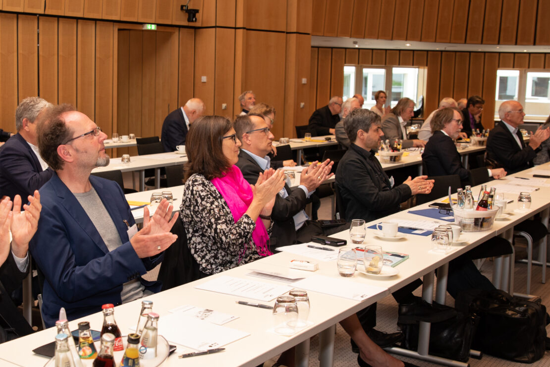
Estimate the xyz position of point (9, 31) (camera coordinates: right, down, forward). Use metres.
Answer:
(-3.87, -2.20, 8.77)

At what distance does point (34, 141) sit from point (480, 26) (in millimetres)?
14231

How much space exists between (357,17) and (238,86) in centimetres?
431

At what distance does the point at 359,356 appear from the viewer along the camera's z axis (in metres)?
3.97

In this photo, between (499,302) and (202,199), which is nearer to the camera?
(202,199)

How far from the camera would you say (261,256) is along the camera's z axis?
3.67 meters

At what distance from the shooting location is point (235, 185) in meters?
3.69

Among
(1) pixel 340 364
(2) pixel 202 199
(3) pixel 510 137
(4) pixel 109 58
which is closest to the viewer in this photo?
(2) pixel 202 199

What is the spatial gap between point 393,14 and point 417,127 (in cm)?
378

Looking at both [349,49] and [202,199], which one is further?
[349,49]

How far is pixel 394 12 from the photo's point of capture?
50.2 feet

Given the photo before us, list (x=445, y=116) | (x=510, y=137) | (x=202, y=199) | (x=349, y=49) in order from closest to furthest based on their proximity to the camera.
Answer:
1. (x=202, y=199)
2. (x=445, y=116)
3. (x=510, y=137)
4. (x=349, y=49)

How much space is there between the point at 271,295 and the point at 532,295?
3824 millimetres

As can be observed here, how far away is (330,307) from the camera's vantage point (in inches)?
104

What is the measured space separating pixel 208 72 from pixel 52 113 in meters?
8.96

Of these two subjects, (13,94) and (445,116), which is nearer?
(445,116)

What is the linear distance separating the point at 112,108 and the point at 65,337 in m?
9.25

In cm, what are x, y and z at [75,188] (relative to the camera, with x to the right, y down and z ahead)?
(-94, 2, 290)

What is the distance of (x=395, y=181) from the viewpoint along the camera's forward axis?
8.89 meters

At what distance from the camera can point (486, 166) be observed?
800cm

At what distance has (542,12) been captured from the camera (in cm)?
1663

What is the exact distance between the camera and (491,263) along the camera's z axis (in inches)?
253

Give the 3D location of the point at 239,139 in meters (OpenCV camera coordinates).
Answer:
(-0.25, -0.31, 4.43)
